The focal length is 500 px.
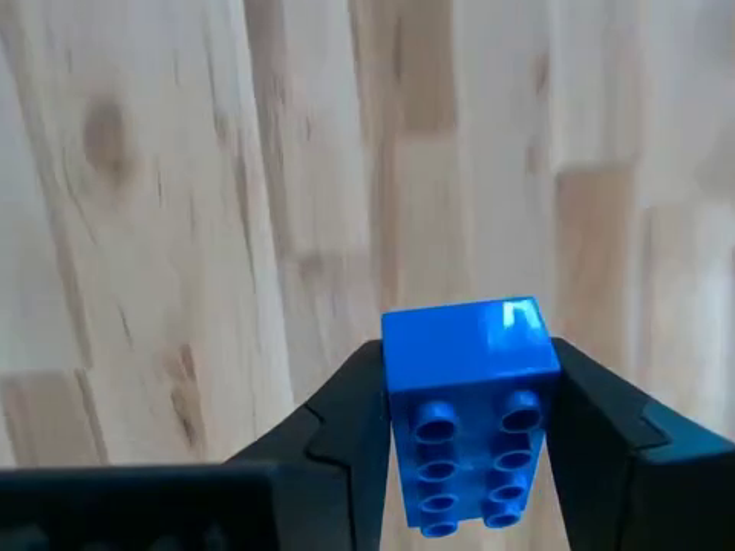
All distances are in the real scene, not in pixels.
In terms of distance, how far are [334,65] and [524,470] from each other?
184 mm

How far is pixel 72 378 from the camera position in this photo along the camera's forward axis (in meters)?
0.24

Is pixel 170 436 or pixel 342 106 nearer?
pixel 342 106

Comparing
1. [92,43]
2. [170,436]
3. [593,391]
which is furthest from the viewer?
[170,436]

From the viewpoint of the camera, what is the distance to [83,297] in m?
0.23

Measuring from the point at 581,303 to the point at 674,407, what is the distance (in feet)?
0.26

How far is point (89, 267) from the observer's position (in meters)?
0.23

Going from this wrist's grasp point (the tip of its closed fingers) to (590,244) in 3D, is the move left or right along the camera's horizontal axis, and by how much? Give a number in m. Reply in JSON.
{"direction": "right", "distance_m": 0.089}

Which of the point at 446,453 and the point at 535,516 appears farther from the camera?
the point at 535,516

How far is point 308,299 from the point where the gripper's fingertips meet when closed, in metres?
0.14

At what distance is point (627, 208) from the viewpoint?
0.760 feet

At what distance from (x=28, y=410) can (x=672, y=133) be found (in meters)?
0.33

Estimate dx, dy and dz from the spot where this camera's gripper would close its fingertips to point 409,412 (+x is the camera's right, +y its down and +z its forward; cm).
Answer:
(-1.3, 0.6, -1.8)

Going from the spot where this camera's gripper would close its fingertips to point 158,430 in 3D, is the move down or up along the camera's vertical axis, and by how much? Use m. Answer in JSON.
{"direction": "down", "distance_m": 0.056}

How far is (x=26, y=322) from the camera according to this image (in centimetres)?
23.7

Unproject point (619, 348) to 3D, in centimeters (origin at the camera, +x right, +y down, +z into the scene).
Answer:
(12.9, 3.7, 24.3)

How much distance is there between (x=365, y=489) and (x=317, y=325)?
164mm

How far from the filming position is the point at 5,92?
221mm

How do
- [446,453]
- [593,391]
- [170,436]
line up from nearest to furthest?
[593,391]
[446,453]
[170,436]

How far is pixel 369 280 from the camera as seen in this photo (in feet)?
0.78

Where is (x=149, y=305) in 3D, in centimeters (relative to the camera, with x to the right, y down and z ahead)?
(-9.9, 1.4, 23.7)

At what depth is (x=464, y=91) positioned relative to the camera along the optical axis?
222 mm

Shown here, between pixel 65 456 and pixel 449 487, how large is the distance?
0.22 metres

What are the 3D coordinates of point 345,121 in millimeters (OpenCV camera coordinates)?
(-9, -69, 224)

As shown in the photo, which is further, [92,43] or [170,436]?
[170,436]

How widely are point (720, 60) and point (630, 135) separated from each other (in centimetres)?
5.6

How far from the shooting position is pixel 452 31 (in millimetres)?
218
